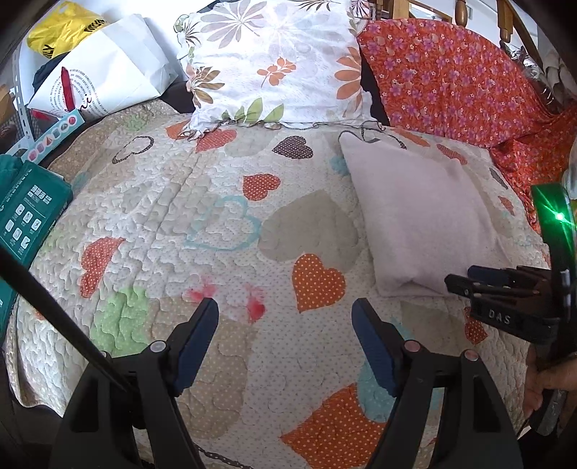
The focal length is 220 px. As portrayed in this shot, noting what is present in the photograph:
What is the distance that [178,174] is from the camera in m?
0.319

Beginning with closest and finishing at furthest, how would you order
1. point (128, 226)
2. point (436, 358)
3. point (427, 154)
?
point (436, 358) < point (128, 226) < point (427, 154)

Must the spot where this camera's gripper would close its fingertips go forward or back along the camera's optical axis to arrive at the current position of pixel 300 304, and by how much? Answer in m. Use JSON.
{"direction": "forward", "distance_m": 0.066}

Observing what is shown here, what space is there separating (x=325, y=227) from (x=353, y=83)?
356mm

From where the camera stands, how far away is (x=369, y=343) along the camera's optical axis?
8.6 cm

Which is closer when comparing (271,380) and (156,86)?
(271,380)

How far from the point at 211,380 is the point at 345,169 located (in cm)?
33.7

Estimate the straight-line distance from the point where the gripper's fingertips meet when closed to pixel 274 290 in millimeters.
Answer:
76

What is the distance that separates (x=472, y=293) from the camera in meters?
0.140

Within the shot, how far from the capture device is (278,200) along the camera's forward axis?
0.293 m

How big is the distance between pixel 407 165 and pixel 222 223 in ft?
0.845

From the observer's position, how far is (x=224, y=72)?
36.9 cm

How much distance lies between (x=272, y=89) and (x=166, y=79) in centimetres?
38.8

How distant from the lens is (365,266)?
0.727 ft

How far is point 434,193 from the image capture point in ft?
0.762

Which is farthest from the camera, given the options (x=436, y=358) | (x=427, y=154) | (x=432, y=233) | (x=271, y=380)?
(x=427, y=154)

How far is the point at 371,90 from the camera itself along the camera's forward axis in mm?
439

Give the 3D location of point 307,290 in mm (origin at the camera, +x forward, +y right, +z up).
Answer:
(206, 21, -45)

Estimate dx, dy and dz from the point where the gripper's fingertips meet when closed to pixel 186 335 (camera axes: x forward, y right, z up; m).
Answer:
(-0.052, -0.040, -0.003)

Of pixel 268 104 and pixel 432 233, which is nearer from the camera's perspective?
pixel 432 233

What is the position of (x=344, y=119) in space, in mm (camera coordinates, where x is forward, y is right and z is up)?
(428, 132, 272)

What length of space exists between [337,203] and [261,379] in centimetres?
22.6

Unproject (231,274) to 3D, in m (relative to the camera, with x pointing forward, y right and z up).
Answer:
(0.216, -0.053, -0.032)

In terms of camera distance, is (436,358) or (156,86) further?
(156,86)

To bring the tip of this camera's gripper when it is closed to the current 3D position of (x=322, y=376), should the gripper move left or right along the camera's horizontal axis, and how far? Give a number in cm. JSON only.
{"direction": "right", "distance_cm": 3.1}

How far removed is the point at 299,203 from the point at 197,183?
160mm

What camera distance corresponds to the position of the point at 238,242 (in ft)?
0.802
